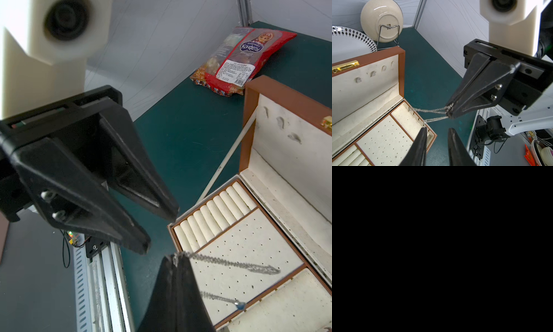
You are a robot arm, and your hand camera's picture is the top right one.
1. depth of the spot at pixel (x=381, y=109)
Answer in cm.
26.9 cm.
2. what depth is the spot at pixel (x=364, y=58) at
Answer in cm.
15.7 cm.
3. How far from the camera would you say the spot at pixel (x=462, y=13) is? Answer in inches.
21.8 in.
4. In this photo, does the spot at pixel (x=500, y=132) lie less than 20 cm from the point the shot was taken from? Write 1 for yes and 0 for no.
0
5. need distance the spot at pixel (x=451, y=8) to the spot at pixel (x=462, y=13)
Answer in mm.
79 mm.
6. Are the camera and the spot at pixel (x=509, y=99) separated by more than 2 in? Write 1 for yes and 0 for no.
1
